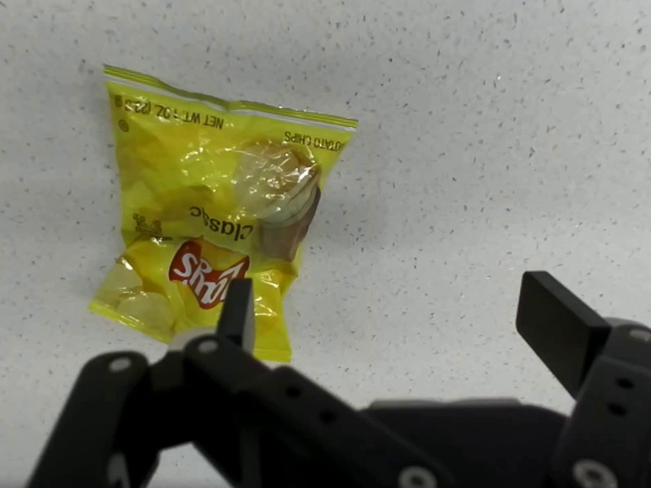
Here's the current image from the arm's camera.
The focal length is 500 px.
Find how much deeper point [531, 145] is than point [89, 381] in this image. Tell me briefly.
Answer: Just about 195 mm.
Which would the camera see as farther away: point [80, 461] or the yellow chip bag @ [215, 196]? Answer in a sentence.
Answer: The yellow chip bag @ [215, 196] is further.
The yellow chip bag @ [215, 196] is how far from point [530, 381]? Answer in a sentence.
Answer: It's about 293 mm.
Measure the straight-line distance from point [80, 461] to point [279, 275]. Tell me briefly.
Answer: Approximately 224 mm.
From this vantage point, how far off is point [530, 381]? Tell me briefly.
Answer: Maybe 402 mm.
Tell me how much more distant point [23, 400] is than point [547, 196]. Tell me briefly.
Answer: 57 mm farther.
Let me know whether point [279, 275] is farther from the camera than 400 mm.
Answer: no
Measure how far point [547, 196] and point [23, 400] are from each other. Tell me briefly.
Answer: Roughly 404 mm in a straight line.
